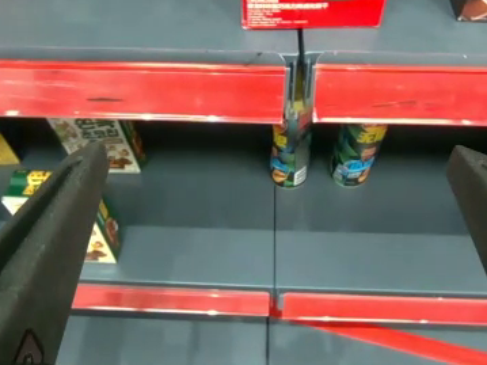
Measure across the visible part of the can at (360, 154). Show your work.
Physical size ≈ 6.3 cm
Edges: (336, 147), (375, 158)
Apparent size = sqrt((375 - 336)^2 + (158 - 147)^2) = 41 px
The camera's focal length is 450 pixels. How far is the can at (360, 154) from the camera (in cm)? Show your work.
Distance from the camera = focal length * physical size / apparent size = 450 * 6.3 / 41 = 69.1 cm
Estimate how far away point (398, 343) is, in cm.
100.3
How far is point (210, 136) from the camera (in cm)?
81.8
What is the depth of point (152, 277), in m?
0.657
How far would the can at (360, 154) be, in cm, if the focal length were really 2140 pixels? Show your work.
Distance from the camera = focal length * physical size / apparent size = 2140 * 6.3 / 41 = 328.8 cm
